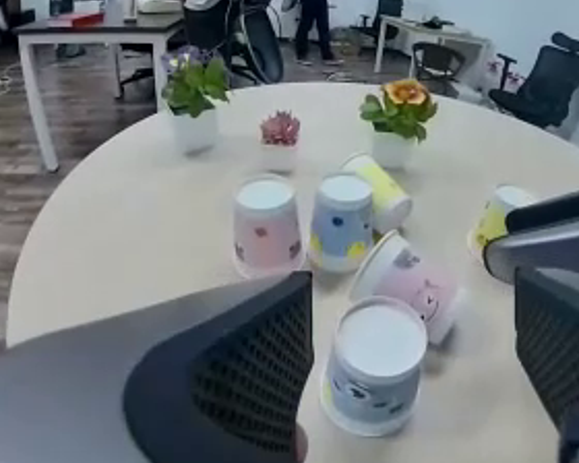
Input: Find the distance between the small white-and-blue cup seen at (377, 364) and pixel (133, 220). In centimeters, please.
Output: ~32.6 cm.
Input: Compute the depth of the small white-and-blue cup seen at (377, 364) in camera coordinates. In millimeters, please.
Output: ~172 mm.
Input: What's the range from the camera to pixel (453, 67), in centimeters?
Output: ~227.3 cm.
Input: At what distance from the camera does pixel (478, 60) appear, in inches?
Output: ~101.4 in.
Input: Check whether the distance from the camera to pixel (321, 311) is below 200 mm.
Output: No.
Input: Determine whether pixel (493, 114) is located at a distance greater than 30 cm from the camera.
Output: Yes.
